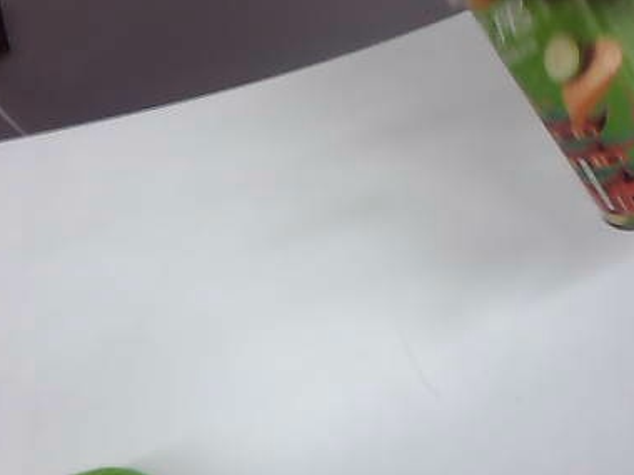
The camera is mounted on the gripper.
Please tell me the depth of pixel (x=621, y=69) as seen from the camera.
33.9 centimeters
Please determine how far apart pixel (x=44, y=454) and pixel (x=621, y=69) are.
33.7 centimeters
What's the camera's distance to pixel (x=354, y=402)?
43.1 centimeters
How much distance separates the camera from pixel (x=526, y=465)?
43.3 centimeters
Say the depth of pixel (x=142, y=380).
41.5 centimeters
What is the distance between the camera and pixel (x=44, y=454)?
39.1 centimeters
